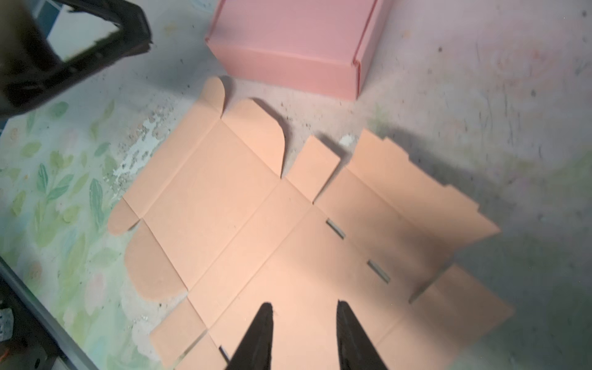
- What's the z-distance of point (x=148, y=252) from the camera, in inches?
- 9.1in
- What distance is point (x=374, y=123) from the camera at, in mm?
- 187mm
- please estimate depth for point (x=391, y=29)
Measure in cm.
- 19.7cm
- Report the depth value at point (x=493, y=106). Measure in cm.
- 16.3cm
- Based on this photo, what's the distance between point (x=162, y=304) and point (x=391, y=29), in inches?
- 13.4in
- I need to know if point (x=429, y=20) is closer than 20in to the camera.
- yep
